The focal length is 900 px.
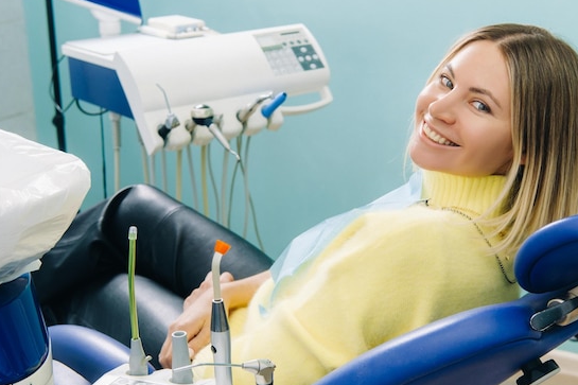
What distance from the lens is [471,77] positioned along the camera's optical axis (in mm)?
1361

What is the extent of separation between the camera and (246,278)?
69.5 inches

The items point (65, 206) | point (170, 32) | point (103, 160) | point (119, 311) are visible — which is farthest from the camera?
point (103, 160)

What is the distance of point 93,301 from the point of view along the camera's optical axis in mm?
1998

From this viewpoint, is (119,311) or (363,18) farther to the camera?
(363,18)

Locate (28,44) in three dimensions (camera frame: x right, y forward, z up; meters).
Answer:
(-0.93, 3.20, 0.53)

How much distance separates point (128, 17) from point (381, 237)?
84 cm

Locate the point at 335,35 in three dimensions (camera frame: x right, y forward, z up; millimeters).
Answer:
(138, 2655, 465)

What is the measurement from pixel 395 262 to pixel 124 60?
3.57 ft

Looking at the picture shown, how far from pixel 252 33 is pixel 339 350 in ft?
4.20

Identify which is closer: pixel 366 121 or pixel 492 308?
pixel 492 308

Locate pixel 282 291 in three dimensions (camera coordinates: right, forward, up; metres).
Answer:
(-0.01, 1.45, -0.16)

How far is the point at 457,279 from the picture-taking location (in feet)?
4.16

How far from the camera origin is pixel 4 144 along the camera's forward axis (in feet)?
3.59

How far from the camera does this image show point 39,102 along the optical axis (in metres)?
3.28

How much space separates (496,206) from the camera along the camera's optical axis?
1.33 m

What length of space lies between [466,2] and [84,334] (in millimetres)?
1421

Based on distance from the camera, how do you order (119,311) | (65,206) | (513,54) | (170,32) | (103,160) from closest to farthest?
(65,206), (513,54), (119,311), (170,32), (103,160)

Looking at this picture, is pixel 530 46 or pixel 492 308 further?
pixel 530 46

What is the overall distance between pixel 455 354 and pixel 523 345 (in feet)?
0.29

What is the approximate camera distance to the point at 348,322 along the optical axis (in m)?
1.27

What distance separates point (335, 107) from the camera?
2.73m

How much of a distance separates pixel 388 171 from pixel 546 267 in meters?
1.62
